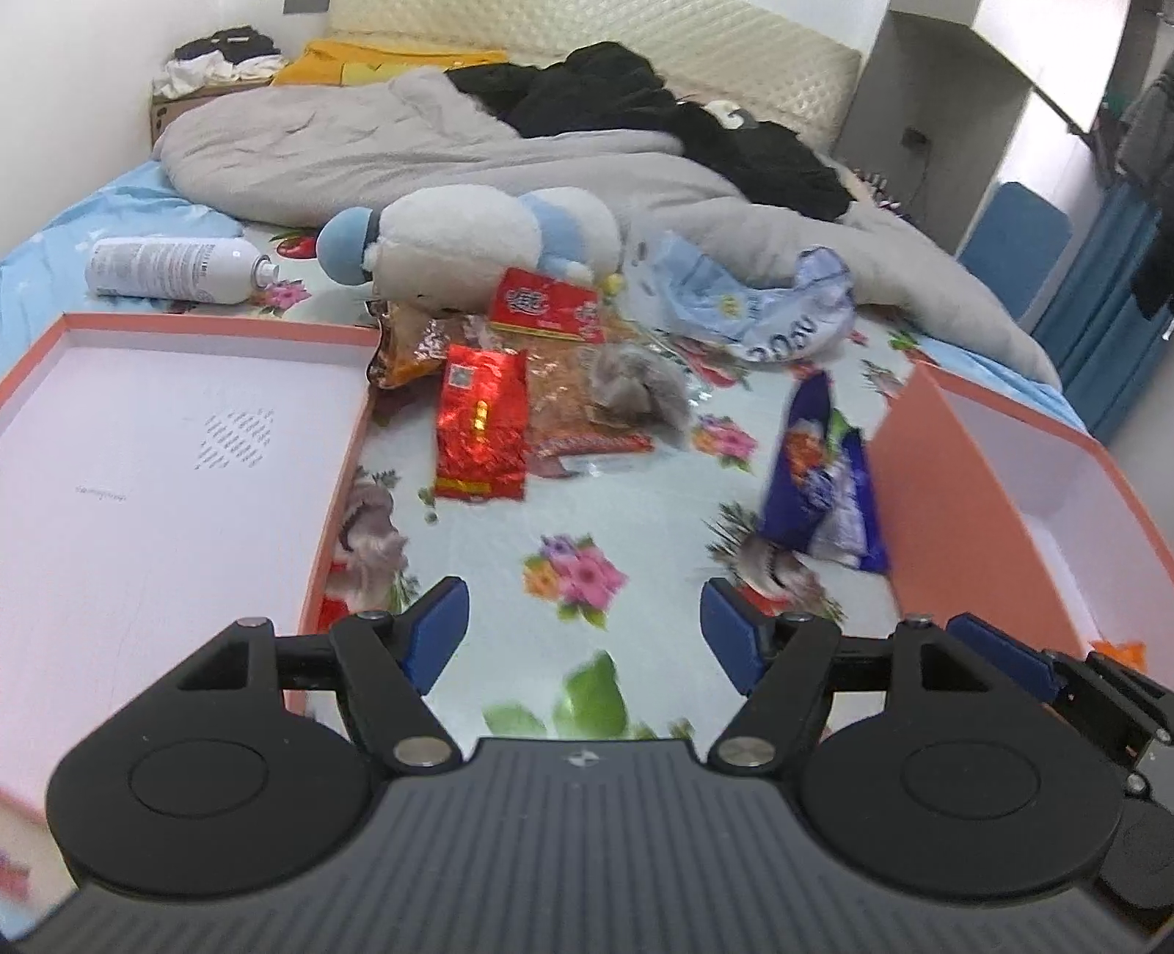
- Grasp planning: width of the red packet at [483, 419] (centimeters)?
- Approximately 5.5 centimeters.
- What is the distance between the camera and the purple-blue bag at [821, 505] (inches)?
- The purple-blue bag at [821, 505] sits about 12.8 inches away.
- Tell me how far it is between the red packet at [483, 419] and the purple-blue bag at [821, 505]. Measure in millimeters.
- About 218 millimeters, straight-line.
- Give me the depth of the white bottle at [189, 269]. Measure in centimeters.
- 35.7 centimeters from the camera.
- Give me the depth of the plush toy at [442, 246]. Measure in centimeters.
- Looks like 35.9 centimeters.
